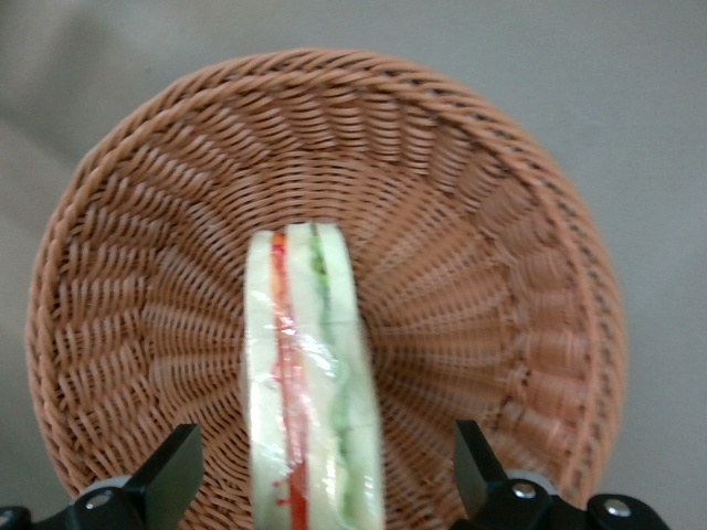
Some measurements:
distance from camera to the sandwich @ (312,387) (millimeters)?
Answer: 170
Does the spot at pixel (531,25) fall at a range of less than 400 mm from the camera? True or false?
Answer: true
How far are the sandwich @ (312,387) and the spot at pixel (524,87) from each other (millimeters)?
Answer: 199
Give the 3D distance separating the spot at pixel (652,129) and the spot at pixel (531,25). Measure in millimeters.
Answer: 88
